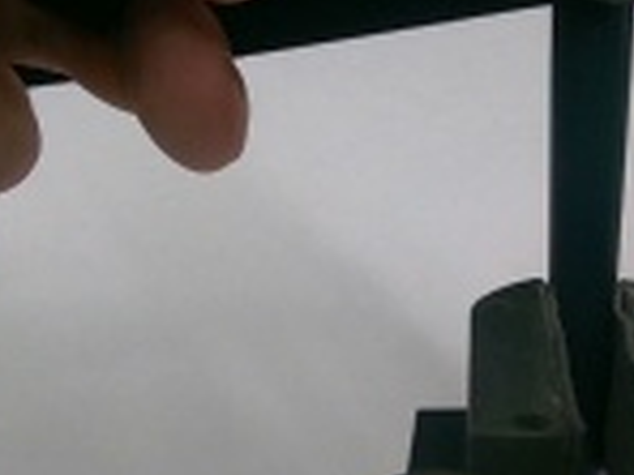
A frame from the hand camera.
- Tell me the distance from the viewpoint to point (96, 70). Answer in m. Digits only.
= 0.166
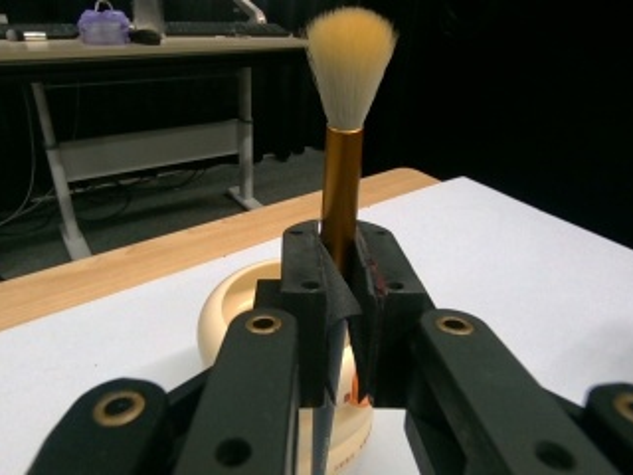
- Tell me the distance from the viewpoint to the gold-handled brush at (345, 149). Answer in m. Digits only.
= 0.093
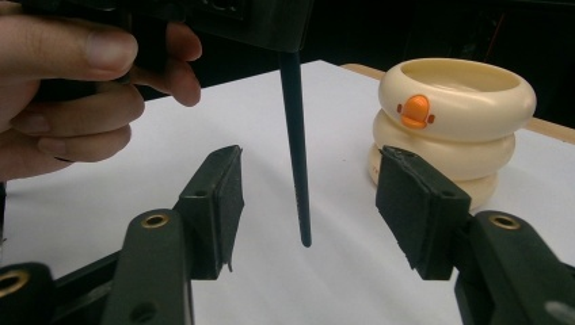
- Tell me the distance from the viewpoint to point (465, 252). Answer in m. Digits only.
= 0.069
